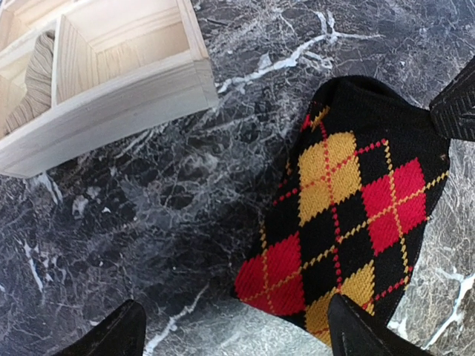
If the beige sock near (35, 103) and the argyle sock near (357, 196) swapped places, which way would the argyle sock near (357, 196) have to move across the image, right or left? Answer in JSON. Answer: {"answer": "left"}
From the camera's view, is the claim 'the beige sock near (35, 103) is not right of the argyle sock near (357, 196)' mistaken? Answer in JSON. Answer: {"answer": "no"}
